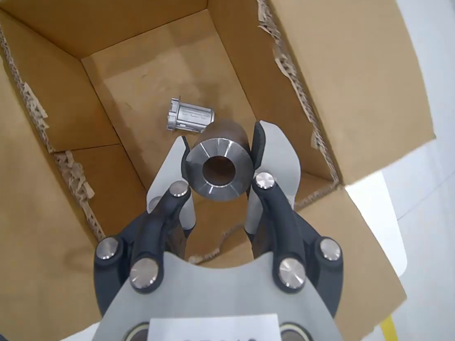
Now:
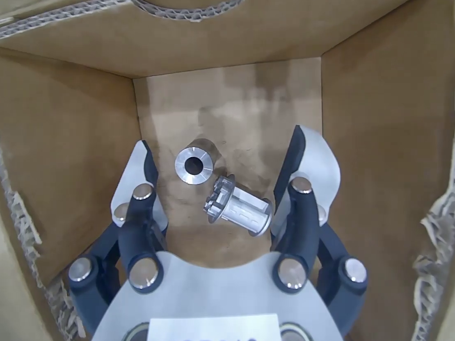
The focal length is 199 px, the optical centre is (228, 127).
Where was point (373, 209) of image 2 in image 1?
[254, 57]
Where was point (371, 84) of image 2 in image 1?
out of view
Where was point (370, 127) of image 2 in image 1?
[233, 17]
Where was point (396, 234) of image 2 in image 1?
[262, 54]
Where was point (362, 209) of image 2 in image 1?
[253, 66]
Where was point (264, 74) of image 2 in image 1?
[176, 29]
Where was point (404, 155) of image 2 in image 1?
[244, 11]
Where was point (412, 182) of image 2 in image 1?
[250, 19]
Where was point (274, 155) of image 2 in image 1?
[203, 80]
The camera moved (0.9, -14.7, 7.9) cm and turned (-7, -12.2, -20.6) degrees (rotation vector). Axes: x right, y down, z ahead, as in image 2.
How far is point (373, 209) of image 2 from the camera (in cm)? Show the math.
Same point in image 1: (254, 57)
Lens distortion: too large to triangulate
Depth ≈ 13.8 cm
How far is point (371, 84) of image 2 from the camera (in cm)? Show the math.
Same point in image 1: out of view, so can't triangulate
Depth ≈ 13.1 cm
